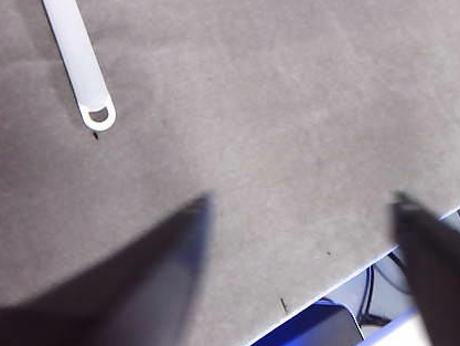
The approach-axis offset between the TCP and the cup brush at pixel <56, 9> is 205 mm.
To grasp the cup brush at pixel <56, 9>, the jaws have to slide left.
